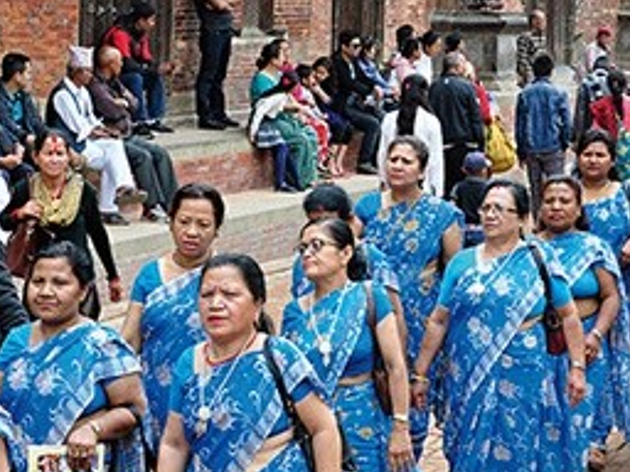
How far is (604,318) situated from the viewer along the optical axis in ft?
27.3

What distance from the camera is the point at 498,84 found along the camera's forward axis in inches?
975

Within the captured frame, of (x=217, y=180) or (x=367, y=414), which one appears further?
(x=217, y=180)

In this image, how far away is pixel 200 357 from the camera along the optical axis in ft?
18.3

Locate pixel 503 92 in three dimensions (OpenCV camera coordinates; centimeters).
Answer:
(252, -193, 2419)

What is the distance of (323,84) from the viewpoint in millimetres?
19158

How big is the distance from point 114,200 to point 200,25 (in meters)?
4.41

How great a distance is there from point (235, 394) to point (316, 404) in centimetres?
25

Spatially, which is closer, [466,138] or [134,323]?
[134,323]

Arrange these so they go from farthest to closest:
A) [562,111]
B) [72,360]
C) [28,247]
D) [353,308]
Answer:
[562,111], [28,247], [353,308], [72,360]

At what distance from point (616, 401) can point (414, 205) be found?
161 cm

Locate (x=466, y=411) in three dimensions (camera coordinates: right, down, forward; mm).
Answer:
(646, 753, 7702)

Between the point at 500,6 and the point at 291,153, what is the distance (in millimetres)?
9076

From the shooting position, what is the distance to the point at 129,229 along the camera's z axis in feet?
46.1

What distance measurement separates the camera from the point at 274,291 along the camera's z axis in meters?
14.1

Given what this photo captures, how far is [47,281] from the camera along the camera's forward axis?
561 cm

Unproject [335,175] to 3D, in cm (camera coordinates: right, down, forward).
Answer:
(22, -63, 1879)

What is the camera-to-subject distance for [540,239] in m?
8.18

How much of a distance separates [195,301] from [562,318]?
1.82 meters

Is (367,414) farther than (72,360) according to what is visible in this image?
Yes

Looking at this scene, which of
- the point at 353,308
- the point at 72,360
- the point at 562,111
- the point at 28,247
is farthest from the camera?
the point at 562,111

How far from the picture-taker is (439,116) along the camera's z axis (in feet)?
52.9

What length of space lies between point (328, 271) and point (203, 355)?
1203 millimetres
